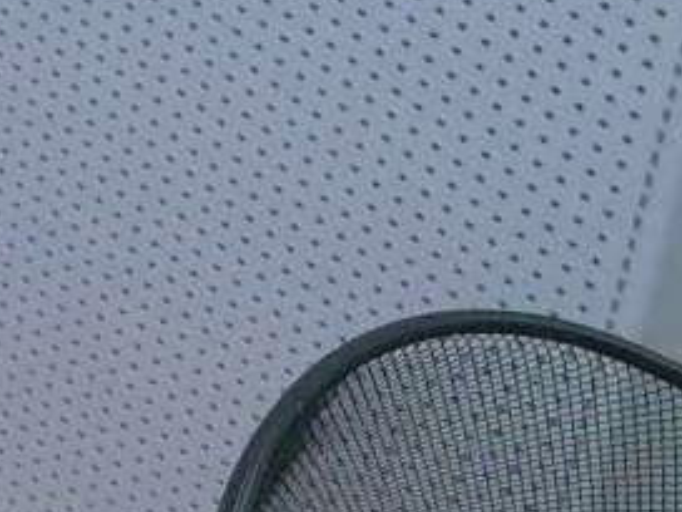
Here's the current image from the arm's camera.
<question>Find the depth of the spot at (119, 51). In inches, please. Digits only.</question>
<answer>29</answer>
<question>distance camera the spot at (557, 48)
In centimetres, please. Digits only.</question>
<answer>69</answer>
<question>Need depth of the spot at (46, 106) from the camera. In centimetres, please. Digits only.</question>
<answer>75</answer>
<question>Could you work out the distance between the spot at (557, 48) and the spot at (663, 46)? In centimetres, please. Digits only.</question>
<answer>6</answer>
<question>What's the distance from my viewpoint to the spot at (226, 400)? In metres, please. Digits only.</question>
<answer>0.73</answer>
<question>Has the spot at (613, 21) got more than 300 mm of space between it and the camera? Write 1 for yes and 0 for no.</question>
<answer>1</answer>
